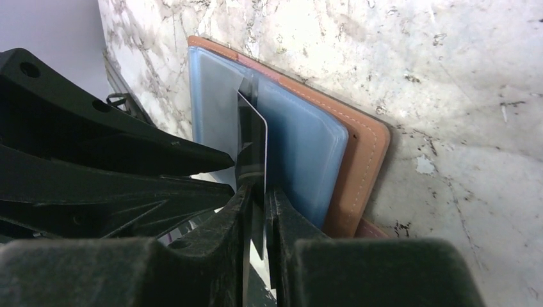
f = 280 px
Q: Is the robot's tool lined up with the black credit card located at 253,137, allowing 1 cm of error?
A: No.
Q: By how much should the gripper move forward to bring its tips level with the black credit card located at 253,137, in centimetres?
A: 1.6
